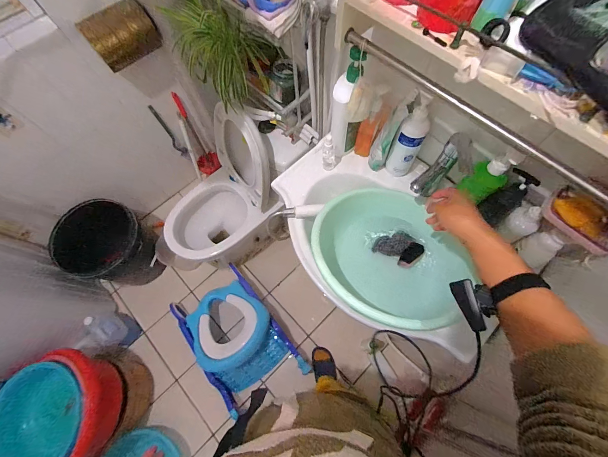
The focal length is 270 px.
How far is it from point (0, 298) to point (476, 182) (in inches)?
67.71

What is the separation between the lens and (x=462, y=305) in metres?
0.388

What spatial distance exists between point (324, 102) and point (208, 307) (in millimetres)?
1084

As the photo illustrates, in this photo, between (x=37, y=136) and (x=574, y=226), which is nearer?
(x=574, y=226)

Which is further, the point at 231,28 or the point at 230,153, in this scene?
the point at 230,153

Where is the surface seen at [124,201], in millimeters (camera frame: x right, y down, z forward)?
(-998, -148, 1516)

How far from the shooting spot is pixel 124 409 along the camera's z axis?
1.110 meters

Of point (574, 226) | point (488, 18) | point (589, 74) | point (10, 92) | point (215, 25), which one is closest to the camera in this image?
point (589, 74)

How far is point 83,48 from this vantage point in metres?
1.016

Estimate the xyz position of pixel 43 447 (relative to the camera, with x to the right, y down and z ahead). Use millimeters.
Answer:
(-925, 776, 969)

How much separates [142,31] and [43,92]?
0.442 metres

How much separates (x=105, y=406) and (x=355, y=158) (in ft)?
4.285

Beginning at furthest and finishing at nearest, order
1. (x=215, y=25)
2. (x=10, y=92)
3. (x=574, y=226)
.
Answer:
(x=10, y=92) → (x=215, y=25) → (x=574, y=226)

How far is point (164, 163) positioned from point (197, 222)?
17.35 inches

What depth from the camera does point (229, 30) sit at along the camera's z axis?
816 mm

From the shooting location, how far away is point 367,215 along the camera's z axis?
2.410 feet

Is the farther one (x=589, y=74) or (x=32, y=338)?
(x=32, y=338)

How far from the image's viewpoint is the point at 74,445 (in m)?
0.976

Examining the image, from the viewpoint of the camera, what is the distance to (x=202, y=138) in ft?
5.118

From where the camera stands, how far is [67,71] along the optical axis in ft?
3.367

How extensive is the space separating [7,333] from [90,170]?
77.0cm

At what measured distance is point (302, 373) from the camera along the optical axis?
1.282 metres

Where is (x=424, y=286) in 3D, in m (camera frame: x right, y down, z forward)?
(0.305, 0.146, 0.691)
